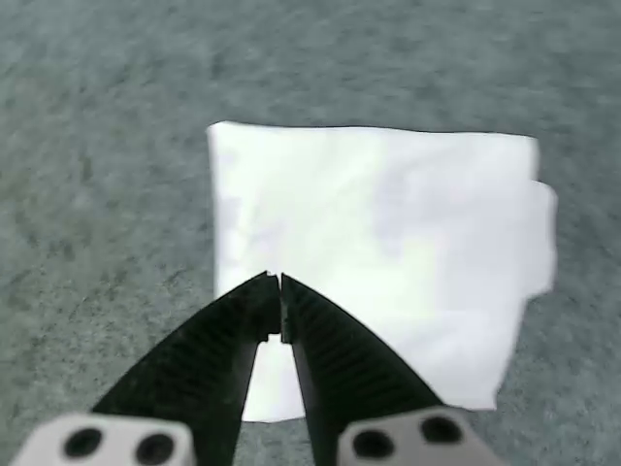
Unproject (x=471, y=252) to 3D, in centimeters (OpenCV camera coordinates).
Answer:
(8.3, 1.3, 22.0)

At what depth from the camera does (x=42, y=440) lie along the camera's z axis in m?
0.072

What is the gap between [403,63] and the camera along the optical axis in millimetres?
230

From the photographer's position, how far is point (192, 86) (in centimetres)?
22.0

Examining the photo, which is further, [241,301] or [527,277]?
[527,277]

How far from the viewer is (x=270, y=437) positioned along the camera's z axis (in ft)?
0.818

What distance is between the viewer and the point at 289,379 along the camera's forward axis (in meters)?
0.242

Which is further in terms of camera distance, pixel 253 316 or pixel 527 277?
pixel 527 277

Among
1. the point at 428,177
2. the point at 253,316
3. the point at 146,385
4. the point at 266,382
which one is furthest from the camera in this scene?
the point at 266,382

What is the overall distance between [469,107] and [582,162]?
74 mm

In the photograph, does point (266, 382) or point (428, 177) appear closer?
point (428, 177)

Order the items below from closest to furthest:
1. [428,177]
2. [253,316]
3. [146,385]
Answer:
[146,385] < [253,316] < [428,177]

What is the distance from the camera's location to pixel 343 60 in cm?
22.7

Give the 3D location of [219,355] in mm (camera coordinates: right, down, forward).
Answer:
(-19, 29, 98)

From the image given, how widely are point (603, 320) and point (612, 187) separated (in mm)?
79

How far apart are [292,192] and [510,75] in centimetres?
13.6

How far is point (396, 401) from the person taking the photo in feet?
0.281

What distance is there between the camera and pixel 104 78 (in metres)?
0.216

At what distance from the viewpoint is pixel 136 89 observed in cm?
21.8

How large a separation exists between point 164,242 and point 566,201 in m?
0.223

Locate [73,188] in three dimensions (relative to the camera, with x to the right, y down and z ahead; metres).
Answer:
(-0.116, -0.019, 0.221)

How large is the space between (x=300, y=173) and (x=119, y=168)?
9.2 cm

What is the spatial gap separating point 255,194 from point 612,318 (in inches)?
8.90
